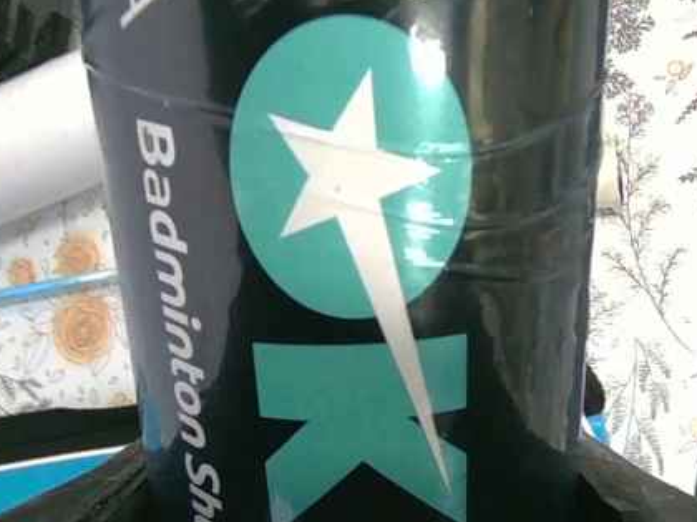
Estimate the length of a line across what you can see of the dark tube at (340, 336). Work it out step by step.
Actual span ~ 5.4 cm
Opposite edges: (131, 336), (583, 336)
Span in the image = 583 - 131 = 452 px
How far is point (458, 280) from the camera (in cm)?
7.3
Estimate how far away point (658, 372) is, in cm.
33.4
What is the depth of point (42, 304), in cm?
41.6
